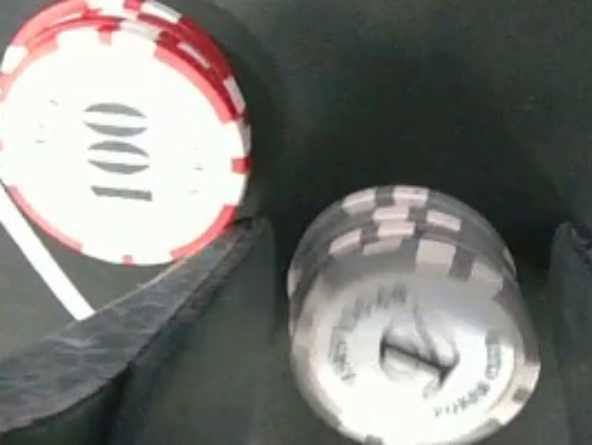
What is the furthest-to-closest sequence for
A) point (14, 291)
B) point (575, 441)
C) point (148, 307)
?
point (14, 291)
point (575, 441)
point (148, 307)

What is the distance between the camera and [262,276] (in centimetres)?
14.9

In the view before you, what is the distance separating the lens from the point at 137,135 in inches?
5.37

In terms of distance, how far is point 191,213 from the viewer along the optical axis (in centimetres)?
14.2

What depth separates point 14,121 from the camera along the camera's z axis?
0.14m

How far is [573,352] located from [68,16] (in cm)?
9.2

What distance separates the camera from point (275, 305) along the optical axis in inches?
6.46

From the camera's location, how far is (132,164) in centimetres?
13.9

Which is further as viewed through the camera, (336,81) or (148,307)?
(336,81)

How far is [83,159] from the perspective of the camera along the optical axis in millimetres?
140

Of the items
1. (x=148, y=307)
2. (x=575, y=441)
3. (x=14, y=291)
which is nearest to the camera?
(x=148, y=307)

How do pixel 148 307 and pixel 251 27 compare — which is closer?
pixel 148 307

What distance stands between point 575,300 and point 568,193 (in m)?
0.02

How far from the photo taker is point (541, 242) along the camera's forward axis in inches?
5.76

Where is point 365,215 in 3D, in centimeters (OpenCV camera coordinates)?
(1.2, -0.1, 14.4)

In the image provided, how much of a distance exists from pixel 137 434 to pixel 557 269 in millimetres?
80

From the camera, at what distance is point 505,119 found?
136mm

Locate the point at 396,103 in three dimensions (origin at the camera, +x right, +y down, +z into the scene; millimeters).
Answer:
(16, -19, 139)

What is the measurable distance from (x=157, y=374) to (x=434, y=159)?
0.218ft

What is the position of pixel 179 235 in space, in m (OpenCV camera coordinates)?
(-0.018, 0.002, 0.145)

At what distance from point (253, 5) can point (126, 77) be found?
0.02 metres

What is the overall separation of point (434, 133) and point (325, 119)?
1.8 centimetres

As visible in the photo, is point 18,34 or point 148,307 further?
point 18,34
